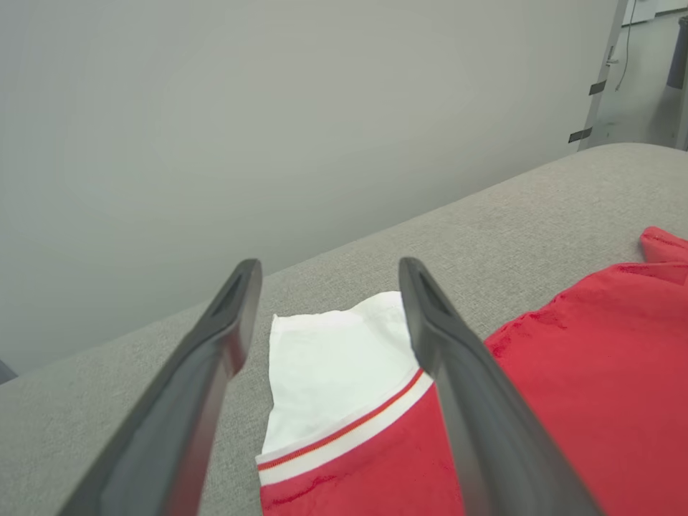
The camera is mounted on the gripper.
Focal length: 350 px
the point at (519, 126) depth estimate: 66.8 cm
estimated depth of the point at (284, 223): 58.4 cm
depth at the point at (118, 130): 41.0 cm
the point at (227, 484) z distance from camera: 20.8 cm
